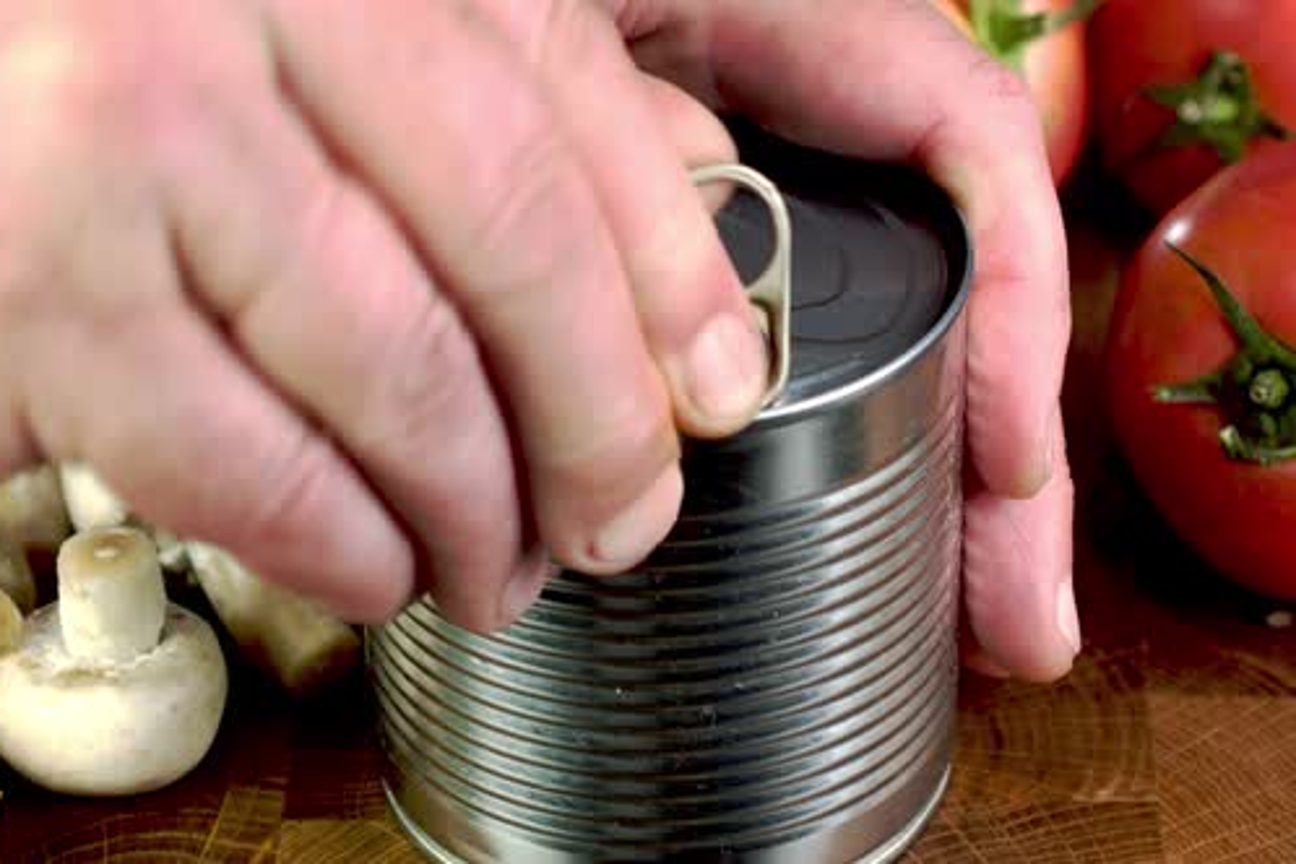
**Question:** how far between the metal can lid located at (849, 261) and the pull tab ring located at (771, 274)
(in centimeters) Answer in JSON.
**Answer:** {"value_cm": 3.7}

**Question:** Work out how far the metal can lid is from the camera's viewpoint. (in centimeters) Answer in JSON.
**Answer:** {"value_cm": 44.2}

